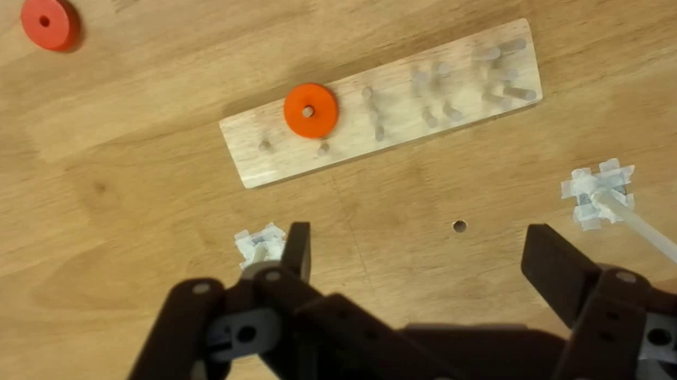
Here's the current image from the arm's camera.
**camera to the surface at x=445, y=66 longer than camera to the surface at x=395, y=217? (yes/no)**
no

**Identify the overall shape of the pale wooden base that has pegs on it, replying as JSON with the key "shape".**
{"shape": "rectangle"}

**Of the pale wooden board at x=283, y=165 and the surface at x=67, y=343, which is a longer way from the camera?**
the surface at x=67, y=343

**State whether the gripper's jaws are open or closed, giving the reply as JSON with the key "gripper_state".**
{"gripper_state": "open"}

**What's the distance to the surface at x=313, y=63 from the camera position, in millimeters? Roughly is fine.**
280 mm

**How distant is the surface at x=313, y=63 from the pale wooden board at x=283, y=165, in millimeters? Roughly is fine.**
74 mm

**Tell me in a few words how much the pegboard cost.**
Can't tell from the photo.

